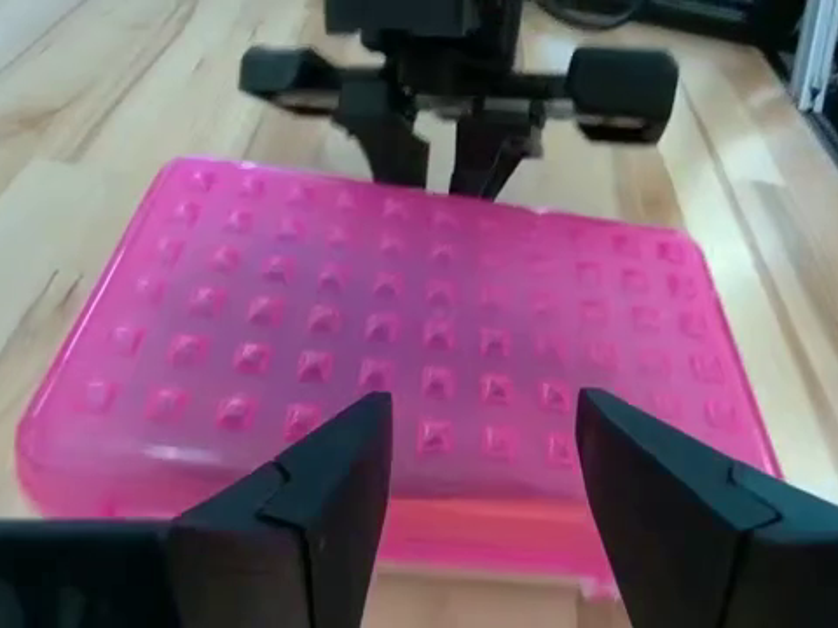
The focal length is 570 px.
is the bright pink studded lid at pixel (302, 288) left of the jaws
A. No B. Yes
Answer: B.
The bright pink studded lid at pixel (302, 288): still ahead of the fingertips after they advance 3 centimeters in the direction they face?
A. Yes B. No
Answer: A.
